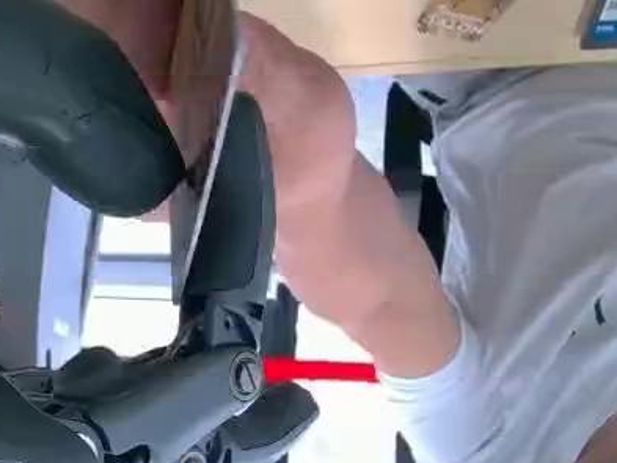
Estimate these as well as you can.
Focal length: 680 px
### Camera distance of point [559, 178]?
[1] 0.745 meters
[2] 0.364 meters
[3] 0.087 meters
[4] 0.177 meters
[1]

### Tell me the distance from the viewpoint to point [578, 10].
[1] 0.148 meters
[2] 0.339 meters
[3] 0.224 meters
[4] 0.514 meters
[4]

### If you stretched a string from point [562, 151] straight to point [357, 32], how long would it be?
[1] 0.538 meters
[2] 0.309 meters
[2]

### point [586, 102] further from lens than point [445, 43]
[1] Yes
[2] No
[1]

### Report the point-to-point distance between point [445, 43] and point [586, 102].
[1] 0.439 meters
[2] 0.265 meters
[2]

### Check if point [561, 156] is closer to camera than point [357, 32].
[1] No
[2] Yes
[1]

